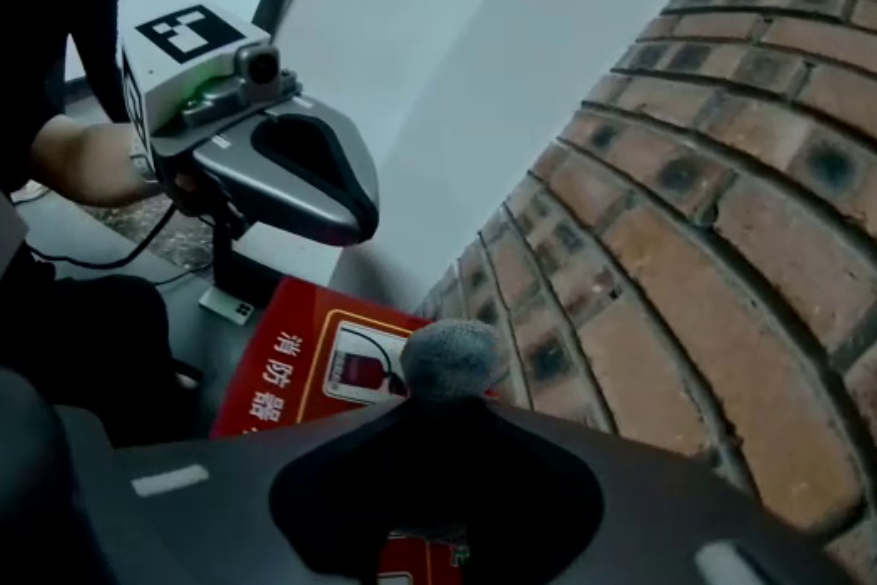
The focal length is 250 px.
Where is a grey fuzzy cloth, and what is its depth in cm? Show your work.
Pixel: (450, 356)
Endpoints: (401, 364), (501, 354)
Size in the image = √((501 − 401)² + (364 − 354)²) = 100 px
Real size ≈ 4.4 cm
Depth = focal length × real size ÷ size in the image = 250 × 4.4 ÷ 100 = 11.0 cm
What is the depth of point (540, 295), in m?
0.233
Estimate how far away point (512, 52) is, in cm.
26.4
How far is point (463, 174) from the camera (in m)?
0.352
